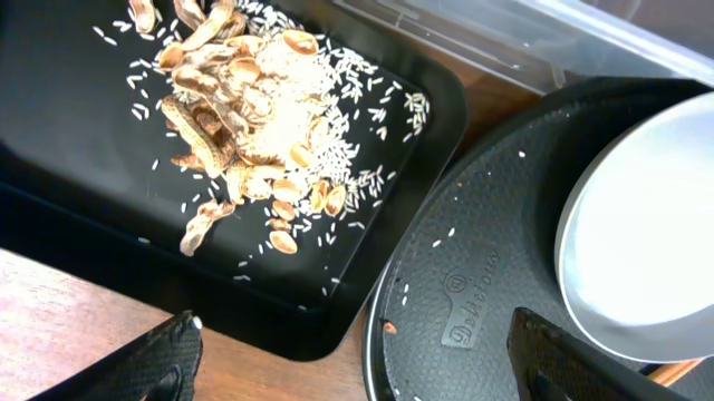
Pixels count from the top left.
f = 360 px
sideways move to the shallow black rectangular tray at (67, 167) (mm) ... left by 173
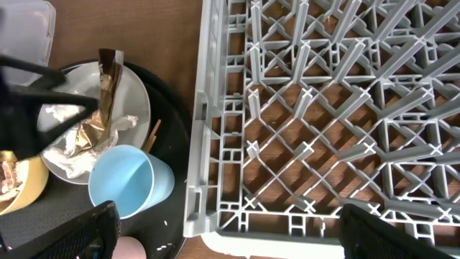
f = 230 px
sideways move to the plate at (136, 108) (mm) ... left by 138
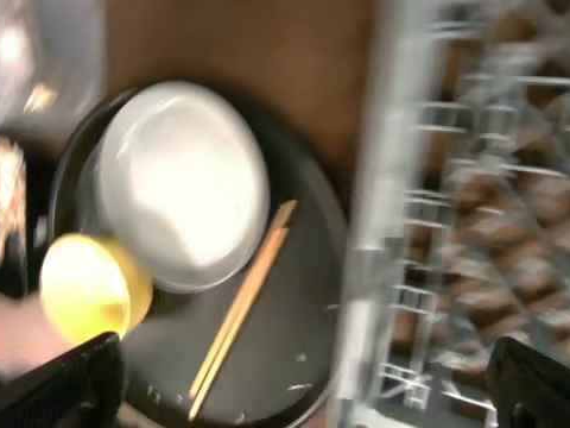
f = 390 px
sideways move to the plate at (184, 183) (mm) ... left by 119
